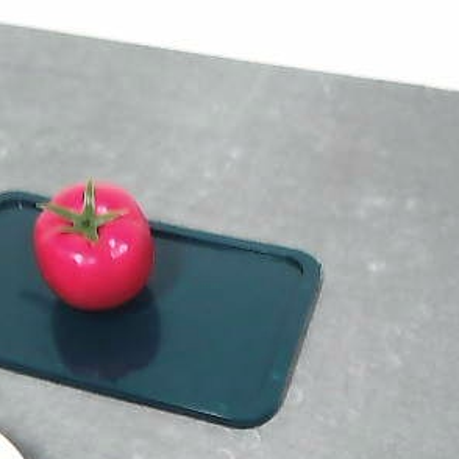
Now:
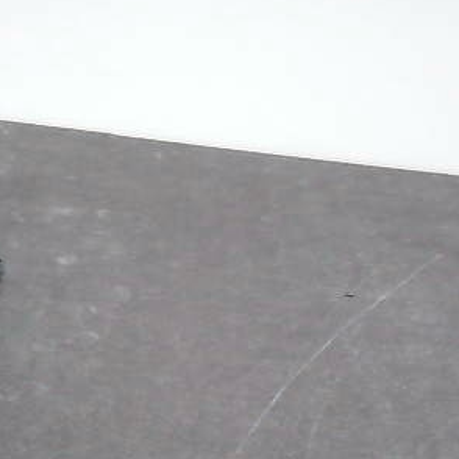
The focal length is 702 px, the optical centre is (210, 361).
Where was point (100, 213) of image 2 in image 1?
[410, 204]
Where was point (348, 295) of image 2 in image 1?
out of view
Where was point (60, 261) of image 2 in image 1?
[371, 268]
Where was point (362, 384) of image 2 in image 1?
out of view
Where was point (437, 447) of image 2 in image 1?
out of view
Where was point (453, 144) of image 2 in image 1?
out of view
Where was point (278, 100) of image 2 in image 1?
out of view
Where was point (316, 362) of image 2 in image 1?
out of view
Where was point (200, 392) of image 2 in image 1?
out of view
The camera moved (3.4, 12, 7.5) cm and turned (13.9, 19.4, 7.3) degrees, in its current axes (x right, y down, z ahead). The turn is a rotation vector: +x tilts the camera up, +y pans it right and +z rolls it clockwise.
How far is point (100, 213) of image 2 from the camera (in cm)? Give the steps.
Same point in image 1: (410, 204)
Lens distortion: small
With the camera's turn undone = (410, 204) rotated by (-13.9, -19.4, -7.3) degrees = (155, 372)
Disparity in y = 372 - 213 = 159 px
Pixels from centre = 372 - 361 = 11 px
Depth = (focal length × move down - pixels from centre × move ahead) / disparity = (702 × 12 - 11 × 7.5) / 159 = (8424 - 82.5) / 159 = 8341.5 / 159 = 52.5 cm
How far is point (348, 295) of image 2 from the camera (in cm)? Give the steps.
Same point in image 1: out of view, so can't triangulate
Depth ≈ 46.3 cm
